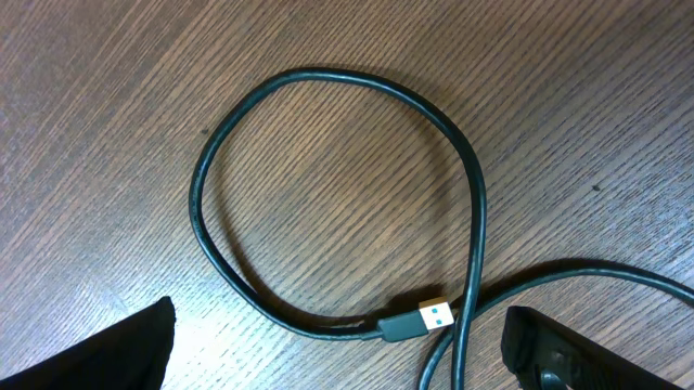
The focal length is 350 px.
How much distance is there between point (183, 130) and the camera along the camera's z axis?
0.167m

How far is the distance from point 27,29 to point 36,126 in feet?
0.159

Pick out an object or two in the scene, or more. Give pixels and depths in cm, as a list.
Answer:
- blue-tipped USB plug (429,316): 14.6 cm

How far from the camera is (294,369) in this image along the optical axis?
0.168 meters

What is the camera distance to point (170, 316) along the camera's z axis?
0.094 m

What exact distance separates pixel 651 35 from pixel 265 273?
18.5cm

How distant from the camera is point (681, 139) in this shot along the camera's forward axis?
133 millimetres

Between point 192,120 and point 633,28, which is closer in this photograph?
point 633,28

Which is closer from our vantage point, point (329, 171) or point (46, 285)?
point (329, 171)

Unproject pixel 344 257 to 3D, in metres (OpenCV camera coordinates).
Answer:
(0.000, 0.028, 0.159)

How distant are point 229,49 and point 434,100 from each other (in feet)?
0.313

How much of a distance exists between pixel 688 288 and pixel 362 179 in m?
0.134

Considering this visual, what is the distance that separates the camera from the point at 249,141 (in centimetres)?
16.2

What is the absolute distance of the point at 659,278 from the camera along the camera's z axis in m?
0.136

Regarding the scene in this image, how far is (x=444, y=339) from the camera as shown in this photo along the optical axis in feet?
0.501

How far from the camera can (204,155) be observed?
16.0cm

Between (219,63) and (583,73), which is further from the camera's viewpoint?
(219,63)

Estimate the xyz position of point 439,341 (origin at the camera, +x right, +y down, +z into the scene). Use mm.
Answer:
(42, 65, 154)
